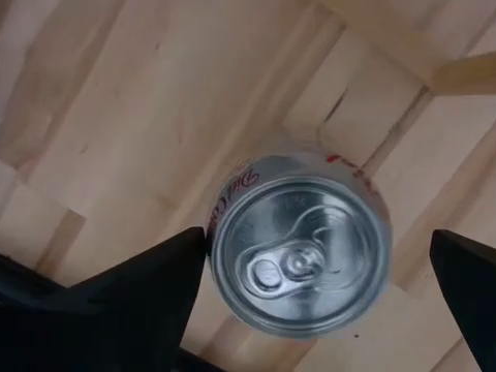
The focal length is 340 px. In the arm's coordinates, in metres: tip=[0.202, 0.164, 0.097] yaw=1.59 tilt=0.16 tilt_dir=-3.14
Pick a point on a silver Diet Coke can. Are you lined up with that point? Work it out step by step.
Silver Diet Coke can: pixel (300, 245)
Spot straight below the gripper: (327, 247)
Error right in the image: about -0.009 m
Error up in the image: about 0.007 m
Image right, in the arm's axes = (cos(yaw), sin(yaw)) = (cos(1.59), sin(1.59)) = (-0.019, 1.000)
Image up, in the arm's axes = (-sin(yaw), cos(yaw)) = (-1.000, -0.019)
Move = error right * image right + error up * image up = -0.009 * (-0.019, 1.000) + 0.007 * (-1.000, -0.019) = (-0.007, -0.009) m
Goal = tip + move = (0.202, 0.164) + (-0.007, -0.009) = (0.195, 0.155) m
Length of the move = sqrt((-0.007)^2 + (-0.009)^2) = 0.011 m
Lined up (within 0.02 m)? 0.011 < 0.02, so yes
